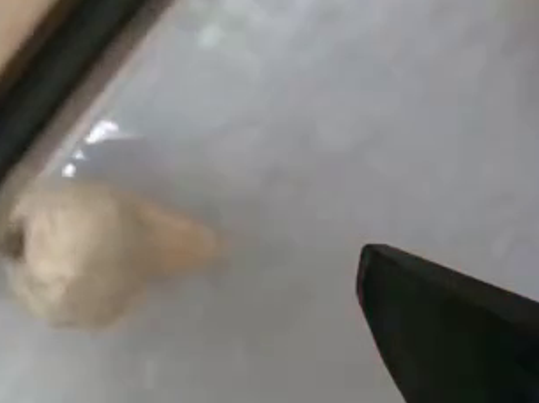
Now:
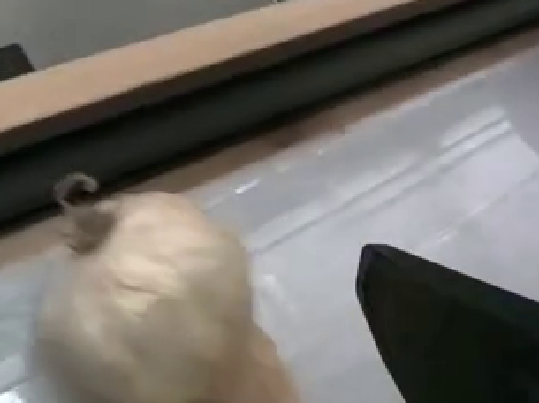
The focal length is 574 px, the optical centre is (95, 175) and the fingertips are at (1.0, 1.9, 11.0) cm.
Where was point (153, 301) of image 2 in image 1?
[64, 286]
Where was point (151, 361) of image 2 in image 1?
[82, 311]
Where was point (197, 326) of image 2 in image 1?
[100, 282]
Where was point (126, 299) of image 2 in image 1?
[48, 292]
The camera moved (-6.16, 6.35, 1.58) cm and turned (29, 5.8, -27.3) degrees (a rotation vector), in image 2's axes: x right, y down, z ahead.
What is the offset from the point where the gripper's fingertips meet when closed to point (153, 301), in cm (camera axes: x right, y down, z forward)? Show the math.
Match in image 1: (64, 286)
Lens distortion: small
With the camera's turn undone = (64, 286) rotated by (-29, -5.8, 27.3) degrees = (-153, 592)
Shift in x = -153 - 153 = -306 px
Pixels from centre = -153 - 95 = -248 px
Depth = (focal length * move right - pixels from centre * move ahead) / shift = (574 * (-6.16) - (-248) * 1.58) / (-306) = (-3535.84 - (-391.84)) / (-306) = -3144 / (-306) = 10.3 cm
Right of the camera = (x - centre x) * depth / focal length = (153 - 95) * 10.3 / 574 = 1.0 cm
Down from the camera = (y - centre y) * depth / focal length = (301 - 175) * 10.3 / 574 = 2.3 cm
From the fingertips = (right, down, depth) - fingertips = (1.0, 2.3, 10.3) - (1.0, 1.9, 11.0) = (0.0, 0.4, -0.7) cm
Between the fingers? yes
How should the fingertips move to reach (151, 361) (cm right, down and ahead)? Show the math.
Match in image 1: (82, 311)
Lens distortion: small
With the camera's turn undone = (82, 311) rotated by (-29, -5.8, 27.3) degrees = (-153, 641)
Shift in x = -153 - 151 = -304 px
Pixels from centre = -153 - 95 = -248 px
Depth = (focal length * move right - pixels from centre * move ahead) / shift = (574 * (-6.16) - (-248) * 1.58) / (-304) = (-3535.84 - (-391.84)) / (-304) = -3144 / (-304) = 10.3 cm
Right of the camera = (x - centre x) * depth / focal length = (151 - 95) * 10.3 / 574 = 1.0 cm
Down from the camera = (y - centre y) * depth / focal length = (361 - 175) * 10.3 / 574 = 3.3 cm
From the fingertips = (right, down, depth) - fingertips = (1.0, 3.3, 10.3) - (1.0, 1.9, 11.0) = (0.0, 1.4, -0.7) cm
Between the fingers? maybe
